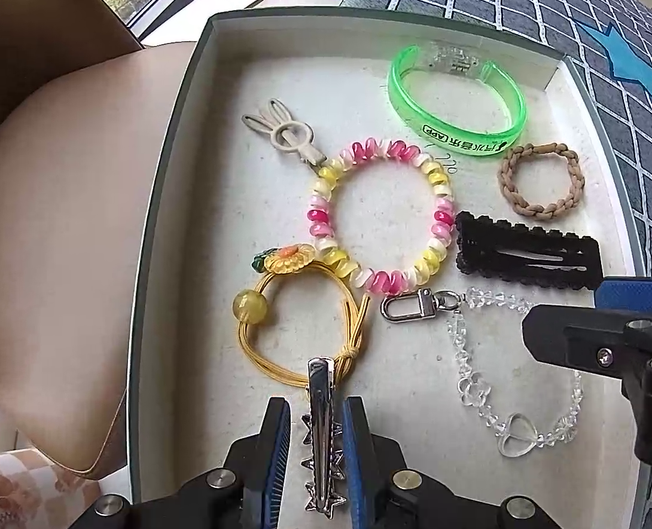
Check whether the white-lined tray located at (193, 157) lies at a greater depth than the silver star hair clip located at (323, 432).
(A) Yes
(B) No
A
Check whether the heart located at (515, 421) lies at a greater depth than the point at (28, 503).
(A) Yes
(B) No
B
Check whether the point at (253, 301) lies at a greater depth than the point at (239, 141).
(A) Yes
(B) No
B
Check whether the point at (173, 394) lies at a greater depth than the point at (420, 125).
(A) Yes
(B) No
B
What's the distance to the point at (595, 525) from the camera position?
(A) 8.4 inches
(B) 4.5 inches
B
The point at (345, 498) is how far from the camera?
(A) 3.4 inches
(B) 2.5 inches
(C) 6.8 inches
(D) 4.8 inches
D
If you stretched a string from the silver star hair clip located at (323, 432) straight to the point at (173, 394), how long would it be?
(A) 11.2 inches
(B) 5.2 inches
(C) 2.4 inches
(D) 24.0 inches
C
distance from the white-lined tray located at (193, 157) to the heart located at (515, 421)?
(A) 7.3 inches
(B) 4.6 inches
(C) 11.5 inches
A
